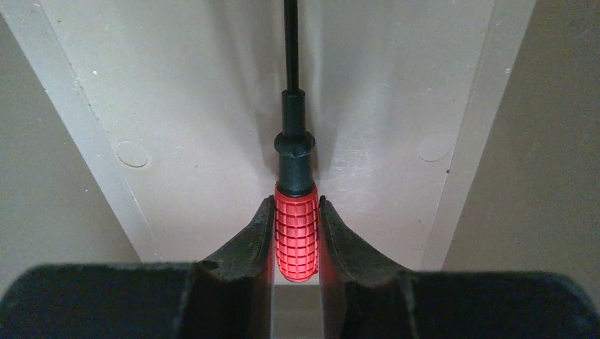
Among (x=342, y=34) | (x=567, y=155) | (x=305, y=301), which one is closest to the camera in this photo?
(x=567, y=155)

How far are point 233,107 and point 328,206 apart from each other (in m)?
0.060

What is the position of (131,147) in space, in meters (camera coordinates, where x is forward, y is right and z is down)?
(0.148, -0.084, -0.011)

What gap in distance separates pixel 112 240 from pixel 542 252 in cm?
19.7

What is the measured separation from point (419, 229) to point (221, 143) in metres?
0.121

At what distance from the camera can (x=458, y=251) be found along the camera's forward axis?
17.0cm

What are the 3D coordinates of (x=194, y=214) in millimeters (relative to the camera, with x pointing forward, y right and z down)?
(175, -62, 26)

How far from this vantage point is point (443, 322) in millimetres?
31

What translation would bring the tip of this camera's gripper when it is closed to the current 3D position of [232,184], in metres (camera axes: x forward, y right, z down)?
(0.012, -0.035, -0.009)

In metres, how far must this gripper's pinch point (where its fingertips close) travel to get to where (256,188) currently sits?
0.027

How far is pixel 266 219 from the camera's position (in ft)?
0.368

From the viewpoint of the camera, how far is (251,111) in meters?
0.136

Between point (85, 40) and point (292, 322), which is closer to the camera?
point (85, 40)

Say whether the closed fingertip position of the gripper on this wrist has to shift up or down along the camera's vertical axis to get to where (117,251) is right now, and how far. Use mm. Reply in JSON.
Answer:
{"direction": "down", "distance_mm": 29}

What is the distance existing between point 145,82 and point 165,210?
0.076 m

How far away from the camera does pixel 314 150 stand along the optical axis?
14.8 cm

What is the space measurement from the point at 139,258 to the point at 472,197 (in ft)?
0.639

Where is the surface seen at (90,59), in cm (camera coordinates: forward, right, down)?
(12.2, -8.6, -4.5)

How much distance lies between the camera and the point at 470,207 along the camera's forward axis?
15.5 centimetres

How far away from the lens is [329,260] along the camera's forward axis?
8.2cm

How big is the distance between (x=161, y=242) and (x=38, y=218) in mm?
76

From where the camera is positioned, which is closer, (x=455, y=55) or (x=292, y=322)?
(x=455, y=55)

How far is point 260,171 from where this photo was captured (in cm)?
15.6

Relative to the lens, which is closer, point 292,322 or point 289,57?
point 289,57

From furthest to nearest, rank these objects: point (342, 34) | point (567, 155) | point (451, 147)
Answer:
point (451, 147)
point (342, 34)
point (567, 155)

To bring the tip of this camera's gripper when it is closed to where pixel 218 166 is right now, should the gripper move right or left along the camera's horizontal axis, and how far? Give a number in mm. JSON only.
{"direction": "left", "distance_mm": 41}

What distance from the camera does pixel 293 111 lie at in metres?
0.114
